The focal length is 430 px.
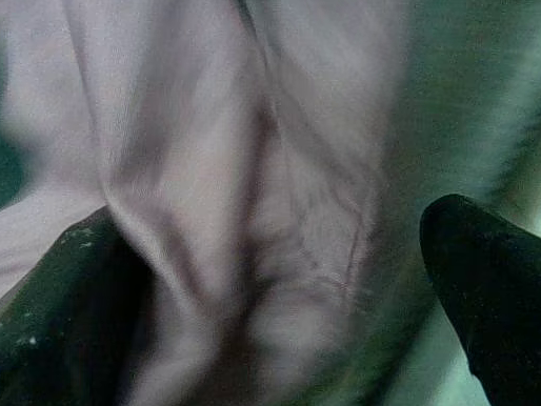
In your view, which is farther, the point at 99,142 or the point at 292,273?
the point at 292,273

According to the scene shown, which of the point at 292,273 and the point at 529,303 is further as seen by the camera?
the point at 292,273

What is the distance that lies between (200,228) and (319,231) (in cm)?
2.5

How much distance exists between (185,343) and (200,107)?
0.043 metres

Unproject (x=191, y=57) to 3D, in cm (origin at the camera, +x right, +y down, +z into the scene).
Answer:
(-1.4, -2.6, 7.7)

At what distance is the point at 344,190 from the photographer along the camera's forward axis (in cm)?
9.0

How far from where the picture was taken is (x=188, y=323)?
80 mm

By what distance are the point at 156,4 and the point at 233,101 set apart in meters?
0.021

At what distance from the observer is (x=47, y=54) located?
3.44 inches

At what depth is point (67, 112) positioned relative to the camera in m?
0.089

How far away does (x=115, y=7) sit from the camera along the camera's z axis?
0.235 ft

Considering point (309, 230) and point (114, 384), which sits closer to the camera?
point (114, 384)

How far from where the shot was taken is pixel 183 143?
2.98 inches

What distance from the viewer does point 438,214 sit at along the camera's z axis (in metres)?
0.090

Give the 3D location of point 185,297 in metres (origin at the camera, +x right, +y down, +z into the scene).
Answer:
(-0.016, 0.017, 0.079)

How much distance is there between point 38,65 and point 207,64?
0.128 feet

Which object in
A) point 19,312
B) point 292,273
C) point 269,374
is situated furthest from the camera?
point 292,273

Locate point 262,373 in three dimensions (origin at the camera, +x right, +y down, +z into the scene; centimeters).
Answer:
(-0.1, 3.1, 7.8)

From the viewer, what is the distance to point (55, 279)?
6.3 cm

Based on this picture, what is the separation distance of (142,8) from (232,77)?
0.020 m

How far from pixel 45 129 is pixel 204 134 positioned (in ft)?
0.127

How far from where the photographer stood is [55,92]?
0.291 feet

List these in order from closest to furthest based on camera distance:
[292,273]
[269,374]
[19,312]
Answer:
[19,312]
[269,374]
[292,273]
